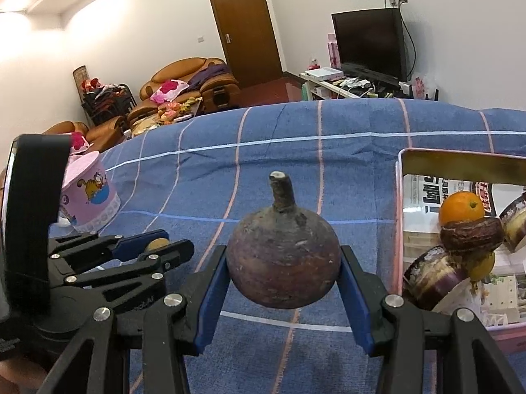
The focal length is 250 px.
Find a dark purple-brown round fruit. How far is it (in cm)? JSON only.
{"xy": [283, 257], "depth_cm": 9.0}
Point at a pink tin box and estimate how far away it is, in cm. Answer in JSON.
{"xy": [484, 156], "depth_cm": 16.3}
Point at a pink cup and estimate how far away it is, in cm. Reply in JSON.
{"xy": [92, 197], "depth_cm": 25.8}
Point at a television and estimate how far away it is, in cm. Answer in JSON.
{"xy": [371, 42], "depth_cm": 137.1}
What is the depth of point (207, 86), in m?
2.929
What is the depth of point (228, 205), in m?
0.253
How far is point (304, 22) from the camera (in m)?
2.608
